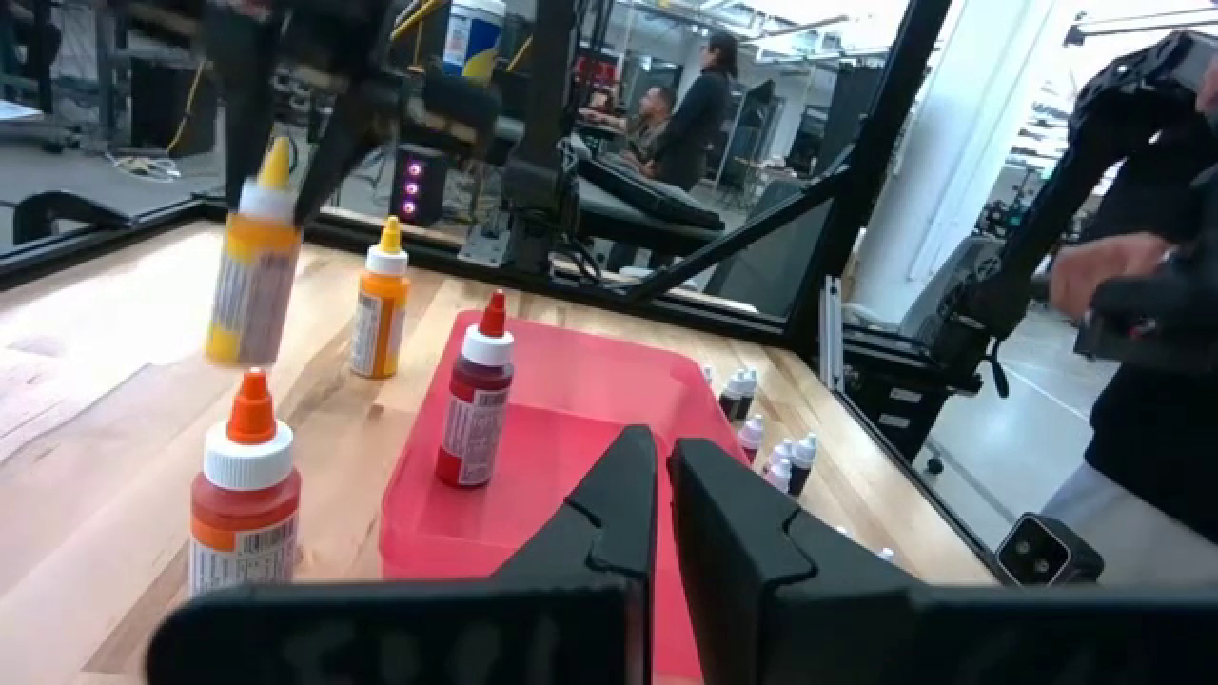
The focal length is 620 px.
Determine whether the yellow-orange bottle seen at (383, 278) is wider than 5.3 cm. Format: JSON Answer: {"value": false}
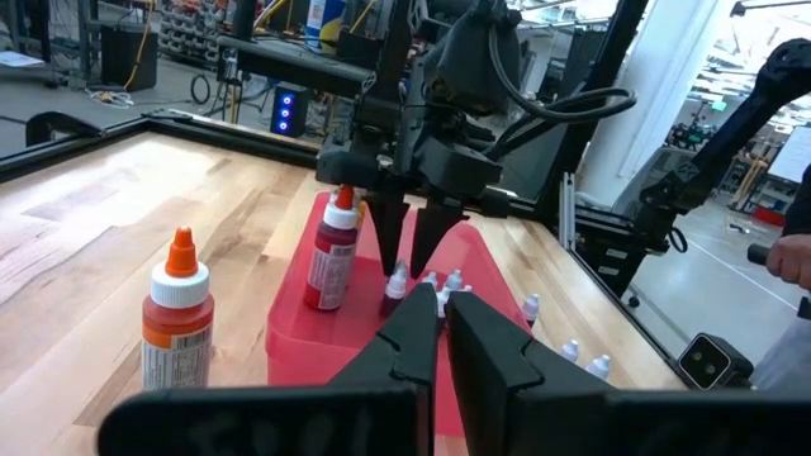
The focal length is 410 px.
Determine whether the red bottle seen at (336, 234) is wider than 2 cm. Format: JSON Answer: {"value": true}
